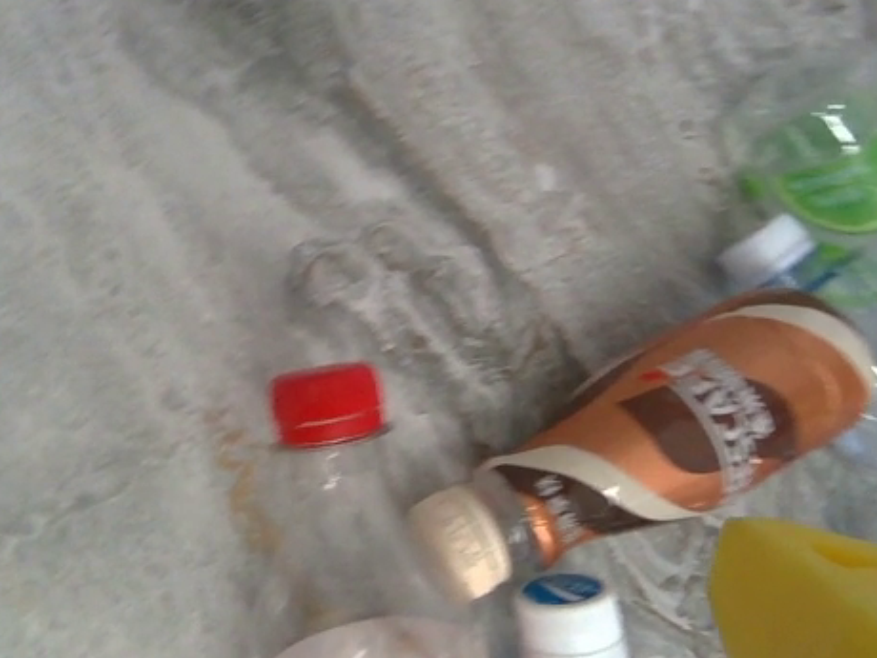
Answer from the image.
From the camera's view, which side of the green-capped bottle at pixel x=828, y=164 should I push, right or left, to slide it away from the brown-labelled bottle at pixel x=675, y=430?
left
To come at the green-capped bottle at pixel x=828, y=164 from its side facing away from the gripper, should you approach it from its left or right, in the camera's view?
right
With the gripper at the image centre, which of its sides is less likely to bump the brown-labelled bottle at pixel x=675, y=430, left or right?
left
